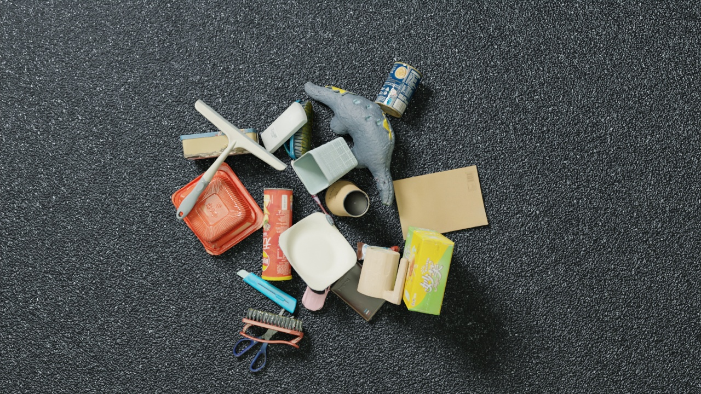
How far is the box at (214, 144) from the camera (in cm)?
117.6
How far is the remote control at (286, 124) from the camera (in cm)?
117.7
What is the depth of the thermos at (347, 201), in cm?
116.5
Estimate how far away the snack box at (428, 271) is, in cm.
112.3
